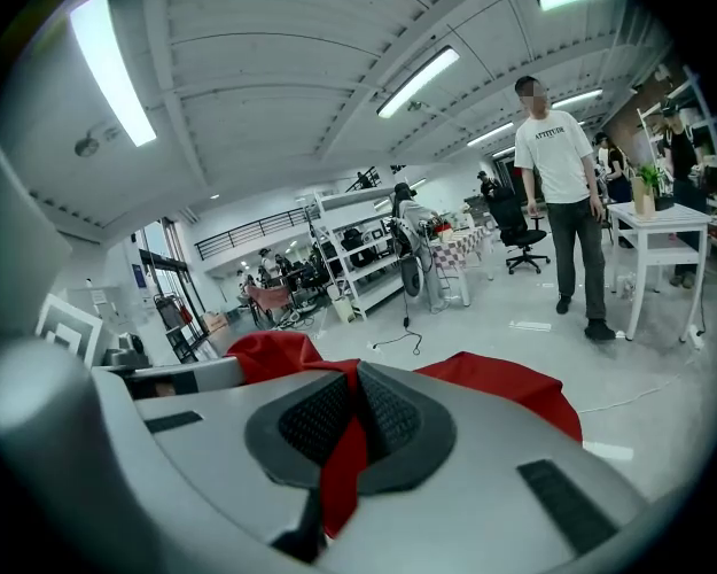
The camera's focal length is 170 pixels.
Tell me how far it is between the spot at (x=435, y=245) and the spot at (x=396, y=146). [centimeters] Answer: 294.6 centimeters
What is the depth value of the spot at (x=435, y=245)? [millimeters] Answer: 1788 millimeters
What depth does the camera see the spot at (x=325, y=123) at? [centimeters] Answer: 183.1 centimeters
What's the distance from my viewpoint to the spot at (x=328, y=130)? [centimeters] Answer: 199.0 centimeters
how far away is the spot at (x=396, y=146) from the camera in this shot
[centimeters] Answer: 311.6 centimeters
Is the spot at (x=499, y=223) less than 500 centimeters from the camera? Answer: yes
